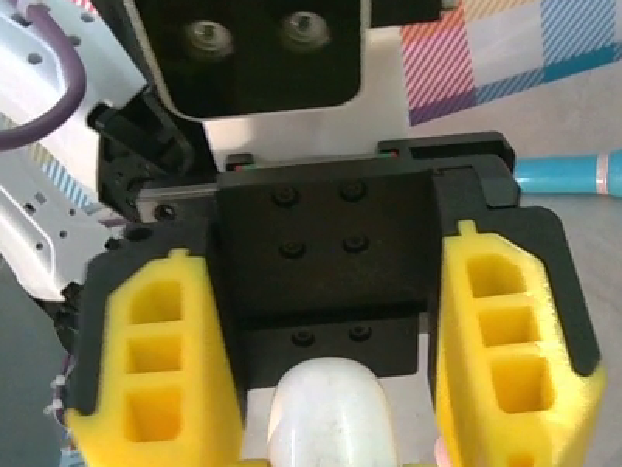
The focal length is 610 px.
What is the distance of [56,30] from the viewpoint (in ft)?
0.871

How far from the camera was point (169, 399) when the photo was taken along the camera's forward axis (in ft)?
0.365

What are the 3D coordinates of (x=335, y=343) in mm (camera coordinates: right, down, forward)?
(7, 30, 162)

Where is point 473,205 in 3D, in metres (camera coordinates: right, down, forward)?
(0.036, -0.006, 0.134)

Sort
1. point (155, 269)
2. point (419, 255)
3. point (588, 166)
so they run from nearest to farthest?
point (155, 269)
point (419, 255)
point (588, 166)

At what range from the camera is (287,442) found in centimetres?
8.4

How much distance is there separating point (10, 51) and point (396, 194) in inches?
8.10

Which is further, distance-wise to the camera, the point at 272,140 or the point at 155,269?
the point at 272,140

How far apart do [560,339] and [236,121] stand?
9.3 centimetres

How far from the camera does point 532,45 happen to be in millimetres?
738

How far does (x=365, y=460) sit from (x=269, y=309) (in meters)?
0.084

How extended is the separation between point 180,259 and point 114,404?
0.110 ft

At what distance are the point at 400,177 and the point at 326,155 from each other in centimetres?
2.6

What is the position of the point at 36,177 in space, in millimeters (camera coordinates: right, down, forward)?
(-188, -38, 425)

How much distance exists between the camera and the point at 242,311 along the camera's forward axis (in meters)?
0.161

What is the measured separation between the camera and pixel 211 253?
0.138 meters

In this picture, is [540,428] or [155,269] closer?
[540,428]

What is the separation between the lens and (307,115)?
0.510 feet

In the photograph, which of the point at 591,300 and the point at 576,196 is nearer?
the point at 591,300

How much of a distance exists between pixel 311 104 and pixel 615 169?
1.543ft

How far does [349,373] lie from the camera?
91 mm

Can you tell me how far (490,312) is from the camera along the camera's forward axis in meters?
0.115

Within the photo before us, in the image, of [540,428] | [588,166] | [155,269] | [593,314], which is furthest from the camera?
[588,166]
